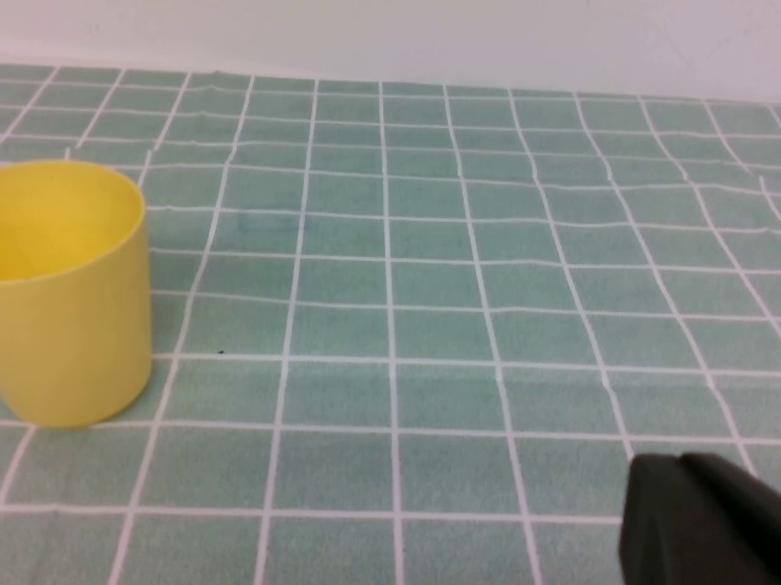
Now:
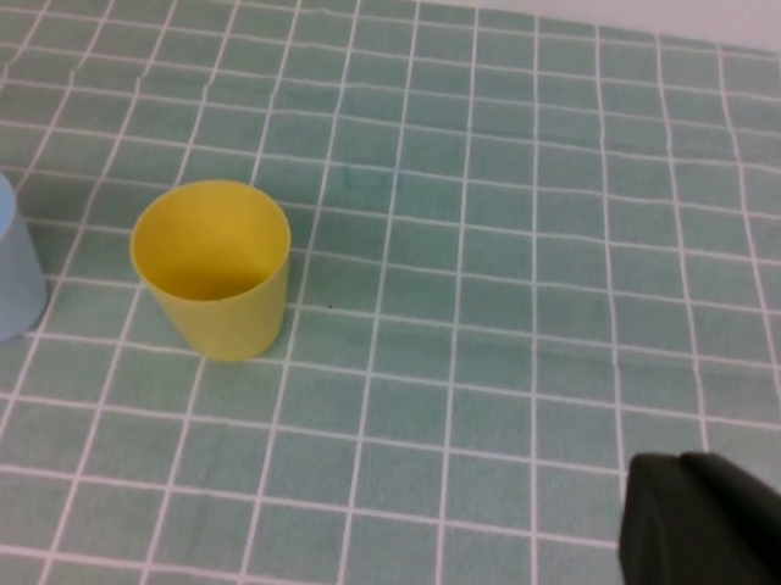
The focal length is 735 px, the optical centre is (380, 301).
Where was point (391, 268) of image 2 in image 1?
[301, 306]
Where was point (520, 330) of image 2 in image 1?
[477, 359]
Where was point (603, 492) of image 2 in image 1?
hidden
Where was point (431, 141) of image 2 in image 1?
[342, 186]
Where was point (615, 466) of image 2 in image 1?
hidden
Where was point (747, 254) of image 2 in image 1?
[730, 266]
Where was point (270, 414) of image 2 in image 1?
[127, 493]
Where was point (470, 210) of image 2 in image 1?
[396, 244]
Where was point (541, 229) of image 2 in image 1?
[484, 258]
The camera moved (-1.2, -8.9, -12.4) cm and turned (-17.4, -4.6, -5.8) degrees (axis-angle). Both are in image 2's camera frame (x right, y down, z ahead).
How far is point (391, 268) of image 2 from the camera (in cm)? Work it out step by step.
Match in image 1: (301, 306)
Lens distortion: small
With the camera's turn undone = (301, 306) rotated by (17.4, 4.6, 5.8) degrees = (370, 72)
Disparity in y = 72 − 268 = -196 px
Pixels from centre = 72 − 301 = -229 px
Depth = (focal length × move down − pixels from centre × move ahead) / disparity = (735 × (-8.9) − (-229) × (-12.4)) / (-196) = (-6541.5 − 2839.6) / (-196) = -9381.1 / (-196) = 47.9 cm
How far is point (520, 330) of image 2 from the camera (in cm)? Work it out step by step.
Match in image 1: (477, 359)
Lens distortion: small
With the camera's turn undone = (477, 359) rotated by (17.4, 4.6, 5.8) degrees = (546, 145)
Disparity in y = 145 − 330 = -185 px
Pixels from centre = 145 − 301 = -156 px
Depth = (focal length × move down − pixels from centre × move ahead) / disparity = (735 × (-8.9) − (-156) × (-12.4)) / (-185) = (-6541.5 − 1934.4) / (-185) = -8475.9 / (-185) = 45.8 cm
